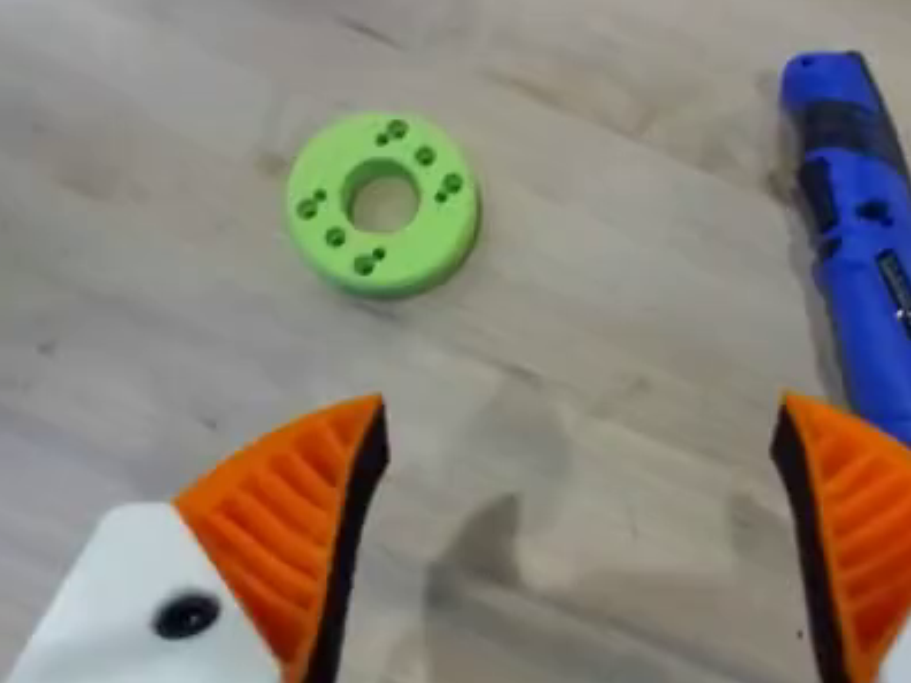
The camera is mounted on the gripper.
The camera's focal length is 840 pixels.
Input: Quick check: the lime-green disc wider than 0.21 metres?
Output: no
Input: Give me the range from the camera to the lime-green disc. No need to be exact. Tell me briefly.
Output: 0.40 metres, roughly.
